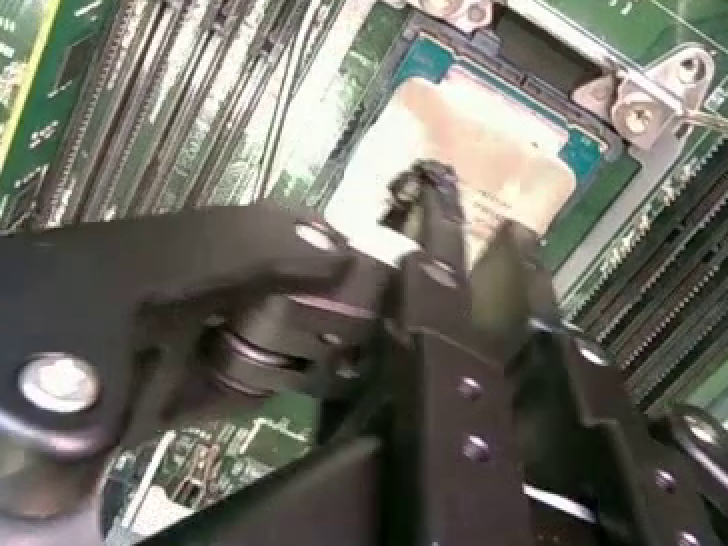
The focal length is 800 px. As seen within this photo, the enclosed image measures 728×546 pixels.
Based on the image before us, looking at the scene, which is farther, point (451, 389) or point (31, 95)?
point (31, 95)

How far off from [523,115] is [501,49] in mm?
14

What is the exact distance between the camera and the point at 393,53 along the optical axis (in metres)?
0.16

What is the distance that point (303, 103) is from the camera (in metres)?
0.17

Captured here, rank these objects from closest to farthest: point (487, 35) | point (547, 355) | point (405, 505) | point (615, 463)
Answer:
point (405, 505) → point (615, 463) → point (547, 355) → point (487, 35)

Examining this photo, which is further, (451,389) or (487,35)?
(487,35)

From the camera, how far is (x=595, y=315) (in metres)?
0.19

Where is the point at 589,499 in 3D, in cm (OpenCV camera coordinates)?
(2.8, 2.8, 9.7)

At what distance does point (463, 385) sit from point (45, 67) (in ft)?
0.31

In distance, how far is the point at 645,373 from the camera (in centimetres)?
19.3

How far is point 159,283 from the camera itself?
0.09 m

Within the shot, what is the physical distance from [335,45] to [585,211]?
65 millimetres

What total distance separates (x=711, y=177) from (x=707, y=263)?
2.0cm

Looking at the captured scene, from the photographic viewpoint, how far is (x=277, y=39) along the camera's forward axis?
0.16 m

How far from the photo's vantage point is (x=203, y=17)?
6.24 inches

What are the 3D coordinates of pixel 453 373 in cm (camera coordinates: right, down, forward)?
(1.1, 1.2, 9.4)

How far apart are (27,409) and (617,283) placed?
14.4 centimetres

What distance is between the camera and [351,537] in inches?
2.93

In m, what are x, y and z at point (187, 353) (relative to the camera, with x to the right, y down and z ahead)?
(-0.022, 0.010, 0.100)

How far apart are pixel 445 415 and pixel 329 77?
9.7 cm

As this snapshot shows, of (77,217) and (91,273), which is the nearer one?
(91,273)

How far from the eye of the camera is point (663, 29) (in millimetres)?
153

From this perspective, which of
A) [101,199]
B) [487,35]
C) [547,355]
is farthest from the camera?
[101,199]
